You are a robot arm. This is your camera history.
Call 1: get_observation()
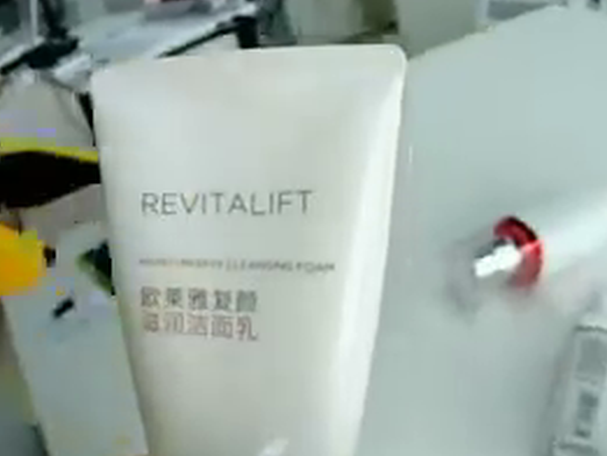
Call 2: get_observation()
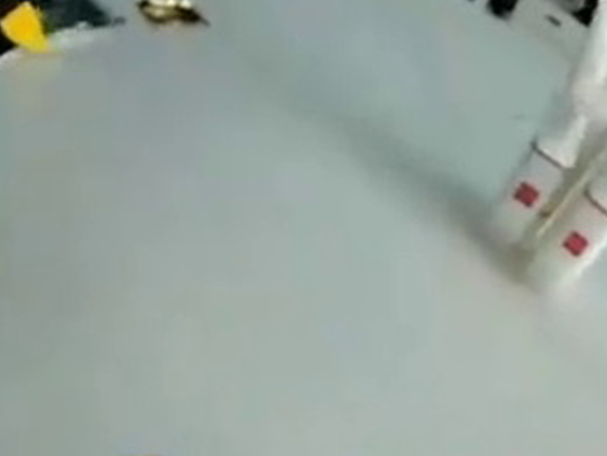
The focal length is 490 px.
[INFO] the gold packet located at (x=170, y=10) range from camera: 17.4 in.
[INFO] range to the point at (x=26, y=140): 10.2 in.
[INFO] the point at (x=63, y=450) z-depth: 6.0 in.
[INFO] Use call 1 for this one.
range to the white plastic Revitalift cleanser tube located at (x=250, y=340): 3.2 in.
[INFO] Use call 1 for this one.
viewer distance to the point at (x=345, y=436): 3.5 in.
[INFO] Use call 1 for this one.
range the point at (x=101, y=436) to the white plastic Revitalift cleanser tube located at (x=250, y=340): 9.1 in.
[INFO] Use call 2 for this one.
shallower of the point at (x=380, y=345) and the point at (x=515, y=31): The point at (x=380, y=345).
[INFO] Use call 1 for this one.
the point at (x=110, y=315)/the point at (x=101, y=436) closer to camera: The point at (x=101, y=436).
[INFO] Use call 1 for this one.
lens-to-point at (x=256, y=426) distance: 3.3 in.
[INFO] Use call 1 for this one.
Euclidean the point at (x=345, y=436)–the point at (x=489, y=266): 8.5 in.
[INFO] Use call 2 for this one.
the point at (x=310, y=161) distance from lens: 13.0 in.
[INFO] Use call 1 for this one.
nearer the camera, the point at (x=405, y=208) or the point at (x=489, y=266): The point at (x=489, y=266).
